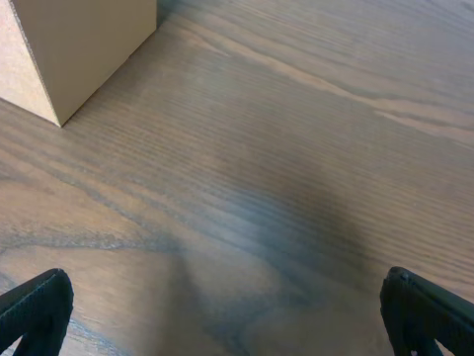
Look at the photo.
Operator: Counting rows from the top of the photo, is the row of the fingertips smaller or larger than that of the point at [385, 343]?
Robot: Smaller
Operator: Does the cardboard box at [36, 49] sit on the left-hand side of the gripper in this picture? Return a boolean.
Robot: True
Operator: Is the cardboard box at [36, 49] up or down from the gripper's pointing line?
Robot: up
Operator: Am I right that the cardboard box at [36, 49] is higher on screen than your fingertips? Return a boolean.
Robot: True
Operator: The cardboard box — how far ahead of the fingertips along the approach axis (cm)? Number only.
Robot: 11.3
